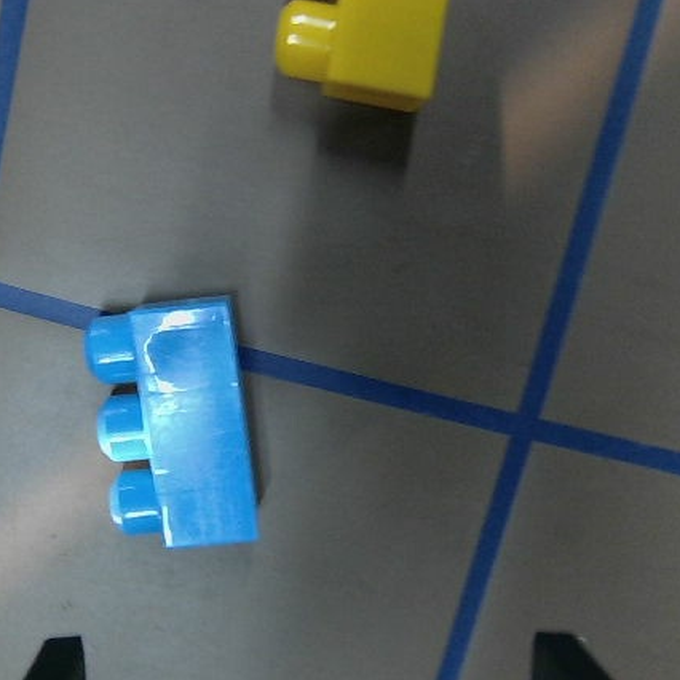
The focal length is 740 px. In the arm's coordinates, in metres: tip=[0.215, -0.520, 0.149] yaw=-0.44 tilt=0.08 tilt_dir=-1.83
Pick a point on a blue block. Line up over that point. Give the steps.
Blue block: at (181, 422)
Spot straight below the gripper: (279, 449)
Offset right in the image ≈ -0.038 m
Offset up in the image ≈ 0.020 m
Image right, in the arm's axes = (cos(yaw), sin(yaw)) = (cos(-0.44), sin(-0.44)) = (0.905, -0.426)
Image up, in the arm's axes = (-sin(yaw), cos(yaw)) = (0.426, 0.905)
Move = offset right · image right + offset up · image up = -0.038 · (0.905, -0.426) + 0.020 · (0.426, 0.905) = (-0.026, 0.034) m
Goal = tip + move = (0.215, -0.520) + (-0.026, 0.034) = (0.189, -0.486) m
Distance to move = √((-0.026)² + 0.034²) = 0.043 m
Already lined up (within 0.02 m)? 0.043 ≥ 0.02, so no
